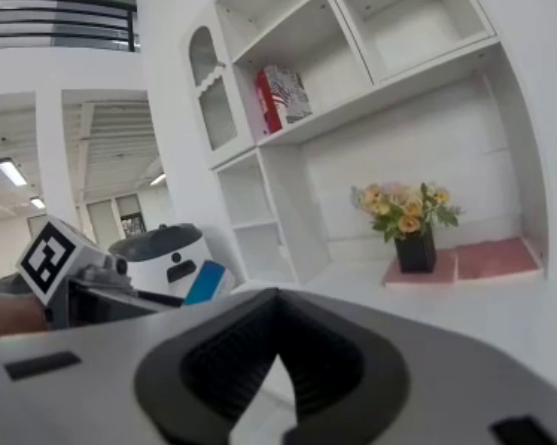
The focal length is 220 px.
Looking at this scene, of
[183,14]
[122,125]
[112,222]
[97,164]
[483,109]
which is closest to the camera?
[483,109]

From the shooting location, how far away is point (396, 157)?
650mm

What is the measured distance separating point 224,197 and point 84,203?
6843 millimetres

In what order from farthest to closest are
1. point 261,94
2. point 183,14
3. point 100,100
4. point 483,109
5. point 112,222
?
point 112,222 > point 100,100 > point 183,14 > point 261,94 > point 483,109

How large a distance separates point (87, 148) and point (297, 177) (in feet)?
10.706

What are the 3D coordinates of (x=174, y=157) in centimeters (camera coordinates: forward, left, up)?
(157.9, 79.3, 47.9)

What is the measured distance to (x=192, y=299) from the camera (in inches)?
6.73

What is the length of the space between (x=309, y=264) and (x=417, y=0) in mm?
962

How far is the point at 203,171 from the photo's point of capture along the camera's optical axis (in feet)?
4.485

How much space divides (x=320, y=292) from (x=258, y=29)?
109.3 centimetres

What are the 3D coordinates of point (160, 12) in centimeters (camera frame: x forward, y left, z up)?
(124.8, 101.8, 168.5)

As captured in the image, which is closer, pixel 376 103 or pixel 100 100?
pixel 376 103

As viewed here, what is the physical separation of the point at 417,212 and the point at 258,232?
71.1 centimetres

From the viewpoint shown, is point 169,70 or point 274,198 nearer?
point 274,198

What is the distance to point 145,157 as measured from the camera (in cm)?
390.6

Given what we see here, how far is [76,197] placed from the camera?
4713mm

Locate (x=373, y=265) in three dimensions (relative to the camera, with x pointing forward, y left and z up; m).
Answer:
(0.753, -0.325, -0.157)

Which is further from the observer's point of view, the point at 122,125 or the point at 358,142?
the point at 122,125

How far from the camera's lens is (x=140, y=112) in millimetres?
2171

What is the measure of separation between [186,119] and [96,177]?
4.286 metres

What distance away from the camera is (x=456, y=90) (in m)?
0.468

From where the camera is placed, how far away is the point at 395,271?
0.627 metres

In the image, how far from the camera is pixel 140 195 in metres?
6.391
